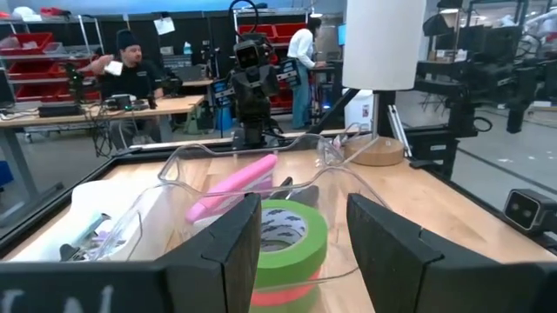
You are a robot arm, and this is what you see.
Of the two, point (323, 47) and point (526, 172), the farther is point (323, 47).
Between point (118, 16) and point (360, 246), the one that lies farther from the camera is point (118, 16).
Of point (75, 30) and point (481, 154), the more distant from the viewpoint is point (75, 30).
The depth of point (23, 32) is 3.8 m.
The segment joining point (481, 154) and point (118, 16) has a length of 4.9 m.
